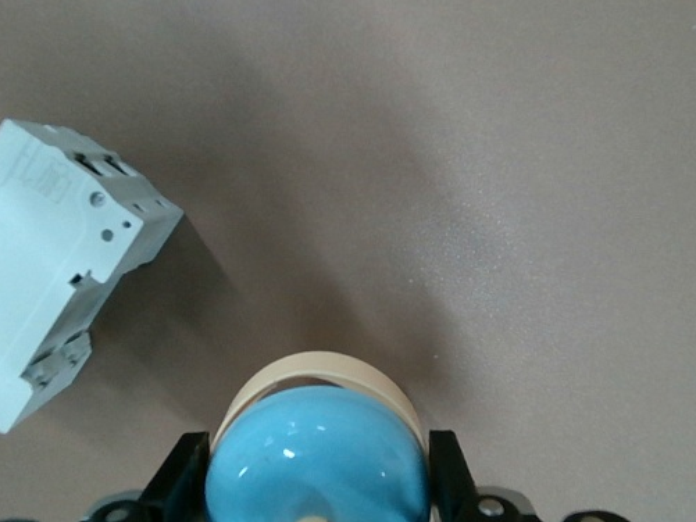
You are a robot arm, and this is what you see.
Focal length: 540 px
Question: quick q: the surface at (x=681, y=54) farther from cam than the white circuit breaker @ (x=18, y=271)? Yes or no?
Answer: Yes

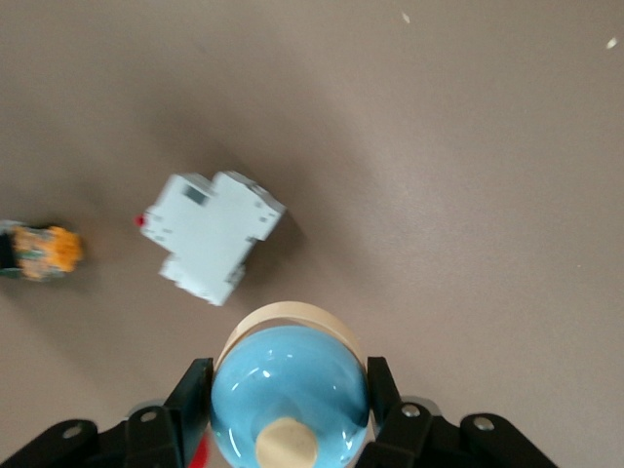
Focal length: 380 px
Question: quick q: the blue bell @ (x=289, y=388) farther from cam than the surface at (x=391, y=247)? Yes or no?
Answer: No

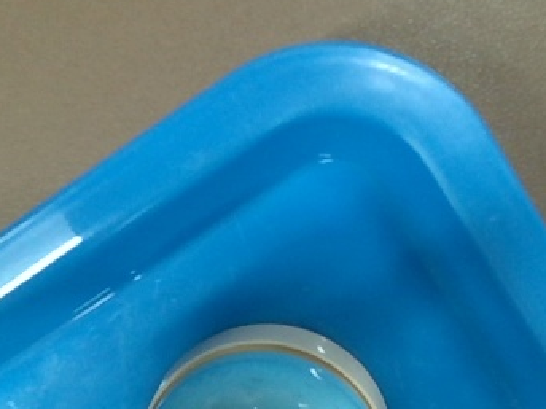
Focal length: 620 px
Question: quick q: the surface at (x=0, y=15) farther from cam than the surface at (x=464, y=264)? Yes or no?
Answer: Yes

